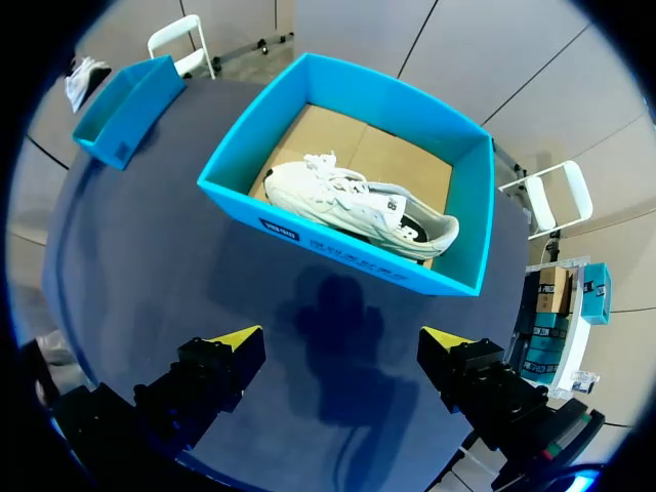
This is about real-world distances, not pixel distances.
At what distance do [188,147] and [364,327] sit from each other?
516 mm

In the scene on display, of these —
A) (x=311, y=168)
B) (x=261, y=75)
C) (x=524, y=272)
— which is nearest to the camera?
(x=311, y=168)

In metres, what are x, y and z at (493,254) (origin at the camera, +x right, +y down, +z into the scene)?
(0.348, 0.006, 0.410)

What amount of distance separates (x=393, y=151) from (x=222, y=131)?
14.35 inches

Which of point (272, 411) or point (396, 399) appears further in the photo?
point (396, 399)

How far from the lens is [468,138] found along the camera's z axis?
321 mm

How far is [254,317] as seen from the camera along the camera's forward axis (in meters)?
0.320

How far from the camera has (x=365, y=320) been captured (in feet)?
1.139

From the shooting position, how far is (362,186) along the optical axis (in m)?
0.275

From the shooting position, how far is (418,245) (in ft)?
0.909

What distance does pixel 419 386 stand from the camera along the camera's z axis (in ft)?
1.121

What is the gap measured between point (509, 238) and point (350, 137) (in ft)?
1.494

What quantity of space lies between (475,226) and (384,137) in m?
0.256

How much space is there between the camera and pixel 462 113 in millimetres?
1313

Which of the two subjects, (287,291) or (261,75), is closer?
(287,291)

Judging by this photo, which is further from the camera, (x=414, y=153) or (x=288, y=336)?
(x=414, y=153)

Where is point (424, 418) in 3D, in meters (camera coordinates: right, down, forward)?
(0.175, 0.353, 0.332)

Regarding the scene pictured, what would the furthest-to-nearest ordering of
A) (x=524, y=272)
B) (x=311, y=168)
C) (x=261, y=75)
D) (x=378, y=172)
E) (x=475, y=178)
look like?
(x=261, y=75) → (x=524, y=272) → (x=378, y=172) → (x=475, y=178) → (x=311, y=168)

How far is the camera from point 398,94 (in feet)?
0.980

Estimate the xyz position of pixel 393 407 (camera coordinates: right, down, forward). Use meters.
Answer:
(0.097, 0.298, 0.328)

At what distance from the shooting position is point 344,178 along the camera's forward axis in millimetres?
275

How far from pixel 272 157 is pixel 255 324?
0.971 ft

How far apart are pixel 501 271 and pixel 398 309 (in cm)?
29.0
